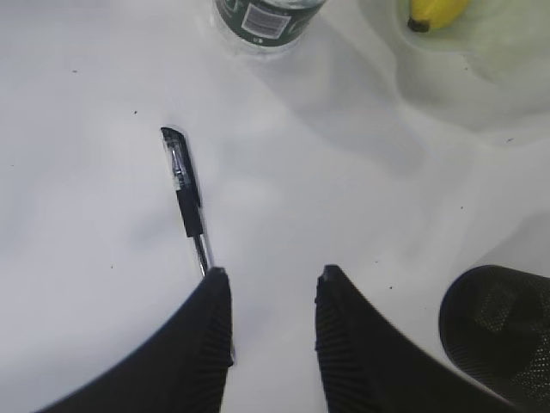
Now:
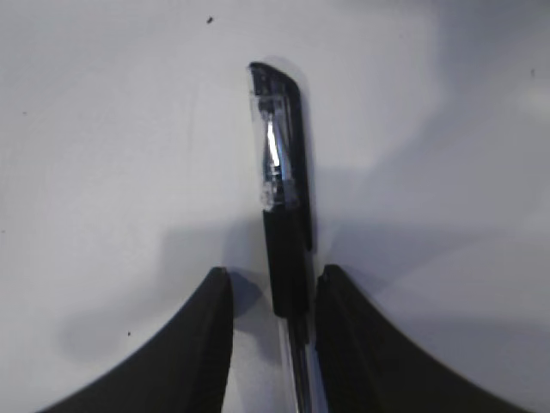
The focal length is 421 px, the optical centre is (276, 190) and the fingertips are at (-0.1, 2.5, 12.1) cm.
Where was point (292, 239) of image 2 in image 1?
[192, 199]
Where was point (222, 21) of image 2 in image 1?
[140, 112]
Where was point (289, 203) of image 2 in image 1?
[187, 184]
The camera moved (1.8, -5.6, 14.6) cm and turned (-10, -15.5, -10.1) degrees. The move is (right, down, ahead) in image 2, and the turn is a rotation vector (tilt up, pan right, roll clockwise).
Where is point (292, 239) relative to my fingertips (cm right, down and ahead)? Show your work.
Same point in image 1: (192, 199)
Lens distortion: small
Corrected for the turn = (192, 199) rotated by (10, 15.5, 10.1) degrees = (313, 121)
Shift in y = 121 - 239 = -118 px
Pixels from centre = 121 - 190 = -69 px
Depth = (focal length × move down - pixels from centre × move ahead) / shift = (421 × (-5.6) - (-69) × 14.6) / (-118) = (-2357.6 - (-1007.4)) / (-118) = -1350.2 / (-118) = 11.4 cm
Right of the camera = (x - centre x) × depth / focal length = (292 - 276) × 11.4 / 421 = 0.4 cm
Down from the camera = (y - centre y) × depth / focal length = (239 - 190) × 11.4 / 421 = 1.3 cm
Offset = (right, down, depth) - fingertips = (0.4, 1.3, 11.4) - (-0.1, 2.5, 12.1) = (0.5, -1.2, -0.7) cm
Between the fingers? maybe
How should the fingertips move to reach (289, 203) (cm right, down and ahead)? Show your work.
Same point in image 1: (187, 184)
Lens distortion: small
Corrected for the turn = (187, 184) rotated by (10, 15.5, 10.1) degrees = (310, 105)
Shift in y = 105 - 203 = -98 px
Pixels from centre = 105 - 190 = -85 px
Depth = (focal length × move down - pixels from centre × move ahead) / shift = (421 × (-5.6) - (-85) × 14.6) / (-98) = (-2357.6 - (-1241)) / (-98) = -1116.6 / (-98) = 11.4 cm
Right of the camera = (x - centre x) × depth / focal length = (289 - 276) × 11.4 / 421 = 0.4 cm
Down from the camera = (y - centre y) × depth / focal length = (203 - 190) × 11.4 / 421 = 0.4 cm
Offset = (right, down, depth) - fingertips = (0.4, 0.4, 11.4) - (-0.1, 2.5, 12.1) = (0.5, -2.1, -0.7) cm
Between the fingers? no
